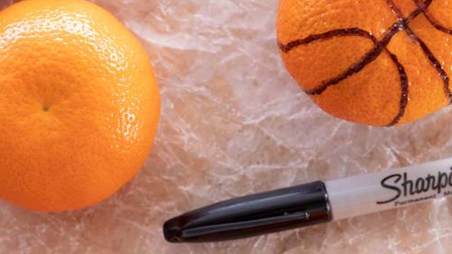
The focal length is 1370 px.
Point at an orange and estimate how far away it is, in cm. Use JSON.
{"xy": [387, 18], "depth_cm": 35.9}
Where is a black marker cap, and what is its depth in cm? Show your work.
Location: (254, 215)
Edge pixels: (163, 232), (329, 201)
Size in the image = sqrt((329 - 163)^2 + (232 - 201)^2) = 169 px
Actual size ≈ 4.9 cm
Depth = focal length * actual size / size in the image = 1370 * 4.9 / 169 = 39.7 cm
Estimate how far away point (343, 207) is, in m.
0.40
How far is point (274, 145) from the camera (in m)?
0.41
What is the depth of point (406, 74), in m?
0.36
